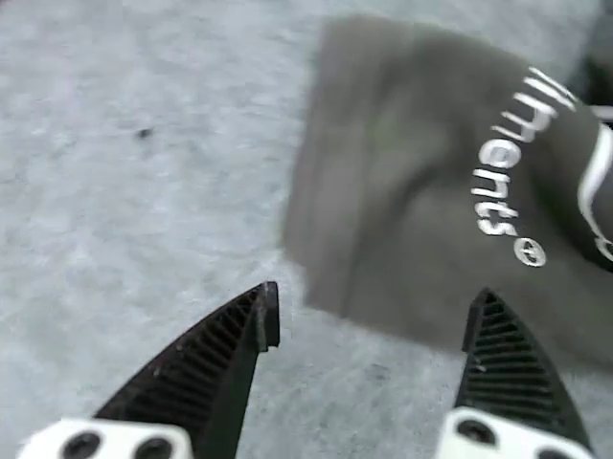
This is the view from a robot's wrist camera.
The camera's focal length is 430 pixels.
Am I right that the spot at pixel x=244, y=329 is closer to the camera than the spot at pixel x=192, y=44, or not?
Answer: Yes.
I need to know: is the bench at x=116, y=144 over 40 cm from the camera?
Answer: No.
Need depth of the spot at pixel x=514, y=380 from the camera.
Answer: 8.7 cm.
Tell me how far into the scene the spot at pixel x=182, y=32 sits, measured from the camera.
Answer: 16.5 cm.
What is the depth value of the spot at pixel x=262, y=240?
Answer: 18.4 cm.
What's the distance to the spot at pixel x=275, y=251 from the camera position?
Answer: 18.5 cm.
Give the depth of the spot at pixel x=607, y=363 relative to the camera.
Answer: 19.5 cm.
